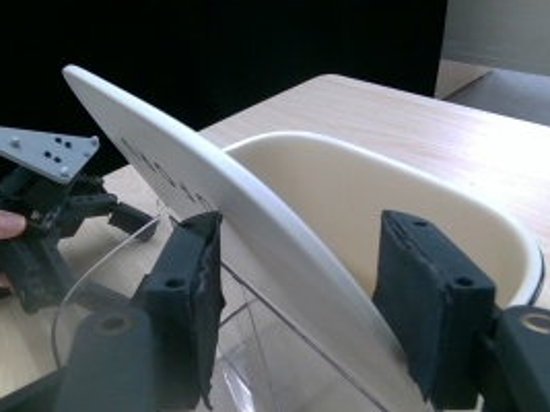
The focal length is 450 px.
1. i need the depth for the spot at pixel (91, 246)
425 mm.
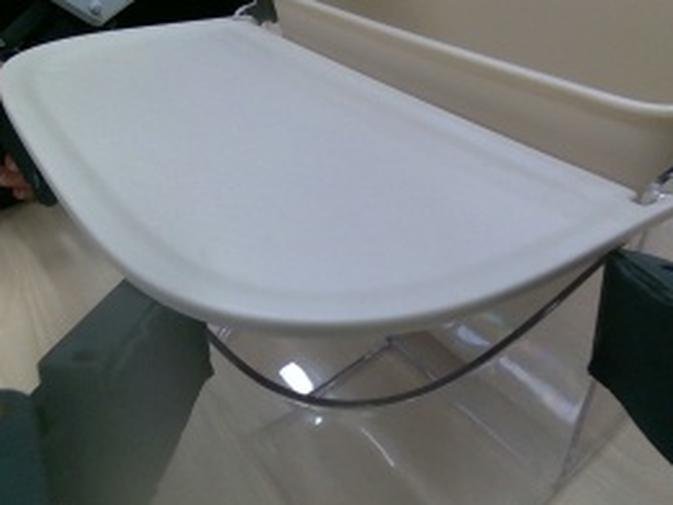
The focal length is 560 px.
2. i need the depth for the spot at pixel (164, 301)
80 mm.
